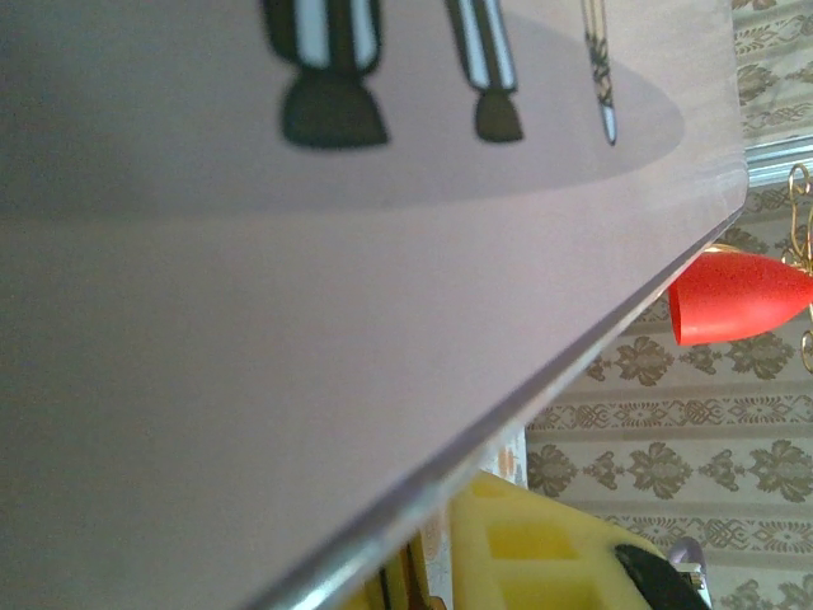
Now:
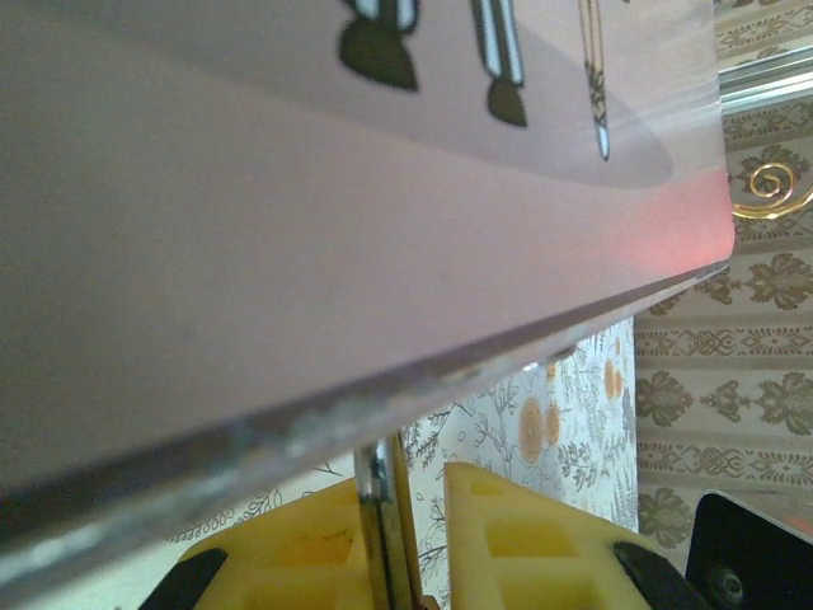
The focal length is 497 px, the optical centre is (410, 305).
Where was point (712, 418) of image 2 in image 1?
[593, 488]
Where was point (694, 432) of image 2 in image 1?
[579, 502]
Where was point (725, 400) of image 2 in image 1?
[604, 470]
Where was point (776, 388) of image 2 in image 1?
[644, 457]
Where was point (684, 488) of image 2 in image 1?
hidden
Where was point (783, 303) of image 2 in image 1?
[645, 380]
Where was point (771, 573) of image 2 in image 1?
out of view
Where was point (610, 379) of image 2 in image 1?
[504, 459]
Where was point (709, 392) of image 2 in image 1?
[590, 462]
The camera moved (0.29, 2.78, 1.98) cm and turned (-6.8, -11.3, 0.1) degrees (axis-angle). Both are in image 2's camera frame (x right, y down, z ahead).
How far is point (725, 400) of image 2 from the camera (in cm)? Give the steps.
In image 1: (604, 470)
Lens distortion: small
With the camera's turn undone = (604, 470) rotated by (6.8, 11.3, -0.1) degrees = (719, 420)
Shift in y = 420 - 400 = 20 px
Pixels from centre = 420 - 305 = 115 px
Depth = (focal length × move down - pixels from centre × move ahead) / shift = (497 × 2.78 - 115 × 1.98) / 20 = (1381.66 - 227.7) / 20 = 1153.96 / 20 = 57.7 cm
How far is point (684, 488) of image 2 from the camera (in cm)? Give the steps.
In image 1: hidden, so can't triangulate
Depth by eye ≈ 57.1 cm
